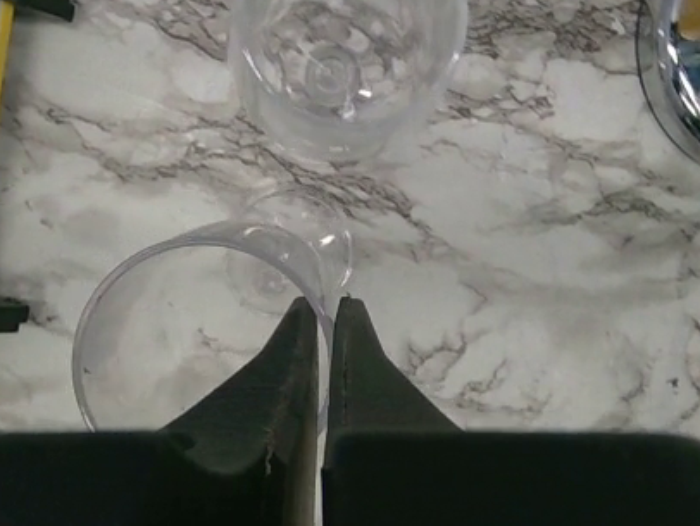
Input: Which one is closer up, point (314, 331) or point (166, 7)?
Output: That would be point (314, 331).
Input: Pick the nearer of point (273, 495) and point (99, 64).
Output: point (273, 495)
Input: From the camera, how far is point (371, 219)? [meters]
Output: Depth: 0.349 m.
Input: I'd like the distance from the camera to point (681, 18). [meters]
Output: Close to 0.326 m.
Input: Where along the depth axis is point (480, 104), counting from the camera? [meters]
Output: The camera is 0.345 m from point (480, 104).
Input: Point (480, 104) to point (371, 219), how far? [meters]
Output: approx 0.082 m
